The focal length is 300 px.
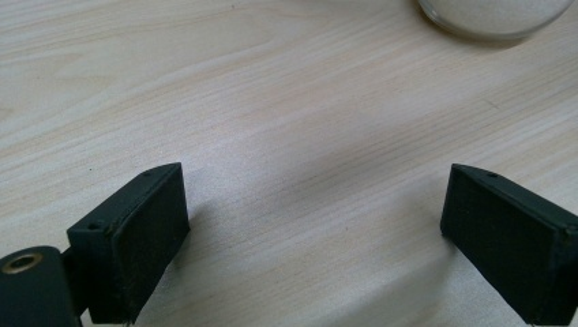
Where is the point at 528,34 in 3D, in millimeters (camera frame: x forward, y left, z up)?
(133, -108, 59)

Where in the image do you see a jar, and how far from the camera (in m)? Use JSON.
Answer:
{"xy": [495, 15], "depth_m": 0.134}

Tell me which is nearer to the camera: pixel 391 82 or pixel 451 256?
pixel 451 256

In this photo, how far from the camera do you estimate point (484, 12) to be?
0.134m

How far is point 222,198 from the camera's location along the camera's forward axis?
10.5 cm

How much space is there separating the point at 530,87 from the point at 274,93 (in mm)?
112

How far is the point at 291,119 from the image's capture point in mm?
121

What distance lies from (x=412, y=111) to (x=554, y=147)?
0.181 ft

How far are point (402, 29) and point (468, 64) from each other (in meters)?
0.035

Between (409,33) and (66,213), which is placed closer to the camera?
(66,213)

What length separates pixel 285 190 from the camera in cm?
10.7

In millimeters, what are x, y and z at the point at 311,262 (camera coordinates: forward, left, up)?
(95, -7, -32)

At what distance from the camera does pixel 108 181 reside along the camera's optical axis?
10.8cm

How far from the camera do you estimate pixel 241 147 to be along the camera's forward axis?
115 mm

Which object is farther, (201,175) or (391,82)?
(391,82)

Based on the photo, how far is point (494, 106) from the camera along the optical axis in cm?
12.4

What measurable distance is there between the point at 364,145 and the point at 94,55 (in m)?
0.130

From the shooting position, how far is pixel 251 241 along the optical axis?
0.098 meters
